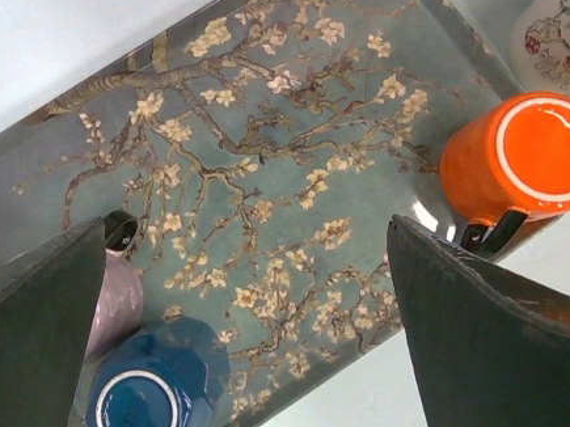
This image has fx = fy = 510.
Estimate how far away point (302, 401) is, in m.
0.390
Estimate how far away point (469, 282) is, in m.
0.095
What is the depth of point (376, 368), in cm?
39.2
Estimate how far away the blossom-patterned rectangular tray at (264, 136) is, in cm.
41.5
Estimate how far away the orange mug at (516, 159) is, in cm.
33.1
